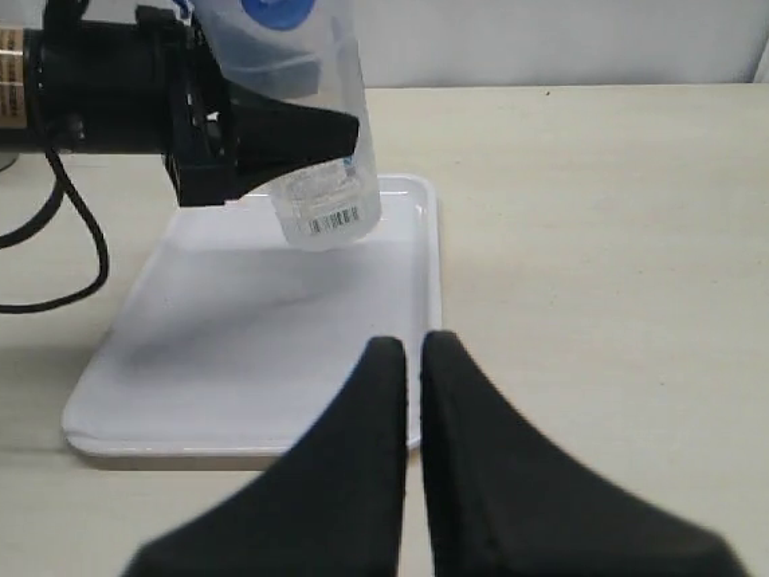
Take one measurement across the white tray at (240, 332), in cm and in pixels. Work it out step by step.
Actual span ≈ 19.9 cm
Edges: (111, 326), (440, 312)
Apparent span = √((440 - 111)² + (326 - 312)²) = 329 px
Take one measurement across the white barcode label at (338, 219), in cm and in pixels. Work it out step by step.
Actual span ≈ 2.8 cm
Edges: (310, 229), (358, 213)
Apparent span = √((358 - 310)² + (229 - 213)²) = 51 px
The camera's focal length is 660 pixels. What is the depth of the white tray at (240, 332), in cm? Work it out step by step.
Distance from the camera = focal length · actual span / apparent span = 660 · 19.9 / 329 = 39.9 cm
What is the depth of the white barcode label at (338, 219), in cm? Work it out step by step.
Distance from the camera = focal length · actual span / apparent span = 660 · 2.8 / 51 = 36.2 cm
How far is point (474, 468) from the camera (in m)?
0.07
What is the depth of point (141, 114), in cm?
28.0
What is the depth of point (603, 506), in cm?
6.2
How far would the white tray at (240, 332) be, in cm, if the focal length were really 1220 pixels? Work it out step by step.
Distance from the camera = focal length · actual span / apparent span = 1220 · 19.9 / 329 = 73.8 cm
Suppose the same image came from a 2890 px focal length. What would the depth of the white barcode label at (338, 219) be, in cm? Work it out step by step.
Distance from the camera = focal length · actual span / apparent span = 2890 · 2.8 / 51 = 158.7 cm
